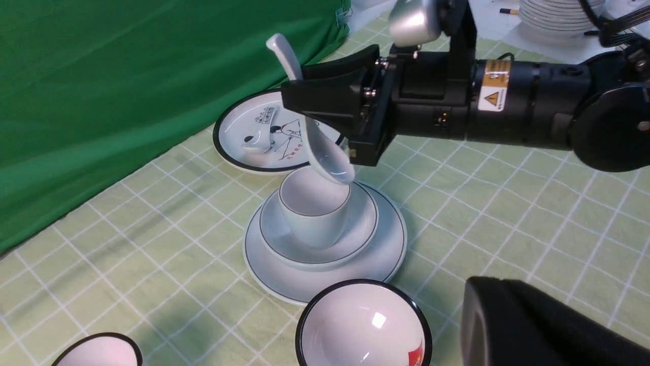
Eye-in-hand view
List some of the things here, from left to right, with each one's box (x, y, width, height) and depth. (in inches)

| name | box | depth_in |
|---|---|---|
| white plate | [213, 89, 130, 86] | 24.9 |
| white plate | [243, 185, 164, 121] | 19.5 |
| white plate | [259, 183, 119, 87] | 19.4 |
| white cup | [279, 166, 72, 84] | 18.1 |
| white bowl | [296, 279, 136, 87] | 16.7 |
| white plate | [519, 10, 75, 22] | 31.3 |
| white plate | [519, 3, 72, 22] | 31.1 |
| white plate | [521, 18, 65, 21] | 32.2 |

